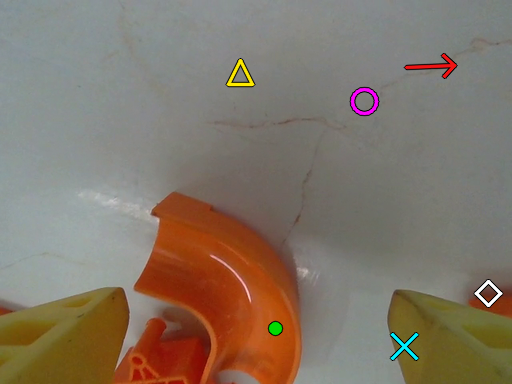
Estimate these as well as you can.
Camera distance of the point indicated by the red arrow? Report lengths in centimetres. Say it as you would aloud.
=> nine centimetres
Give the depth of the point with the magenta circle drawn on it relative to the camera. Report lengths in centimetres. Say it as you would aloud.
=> ten centimetres
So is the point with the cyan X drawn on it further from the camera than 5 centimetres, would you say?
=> yes
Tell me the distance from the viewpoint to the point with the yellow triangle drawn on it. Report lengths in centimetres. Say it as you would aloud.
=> ten centimetres
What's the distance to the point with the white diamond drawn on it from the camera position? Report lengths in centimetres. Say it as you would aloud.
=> eleven centimetres
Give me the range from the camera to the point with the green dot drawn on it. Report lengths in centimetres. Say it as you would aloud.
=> eleven centimetres
